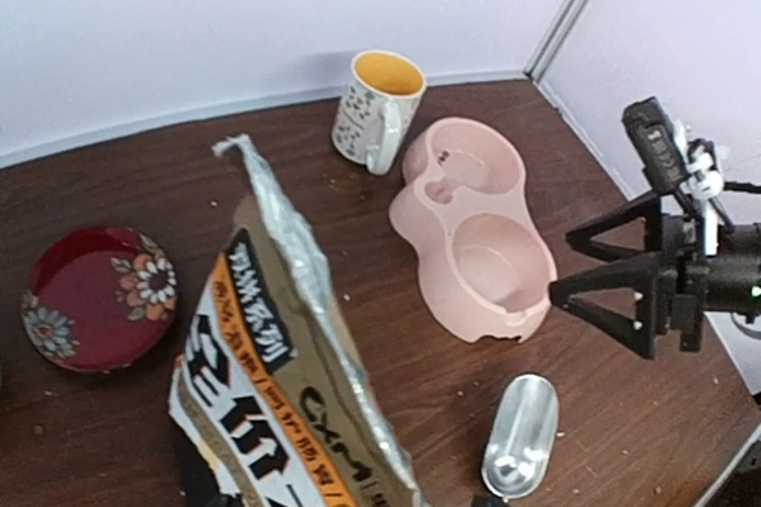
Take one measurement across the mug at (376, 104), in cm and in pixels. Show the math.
Physical span ≈ 14.0 cm
Edge pixels: (354, 161), (396, 55)
Apparent span = √((396 - 354)² + (161 - 55)²) = 114 px
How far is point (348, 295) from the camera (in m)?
0.522
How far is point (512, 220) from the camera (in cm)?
56.6
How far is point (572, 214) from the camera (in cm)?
67.7
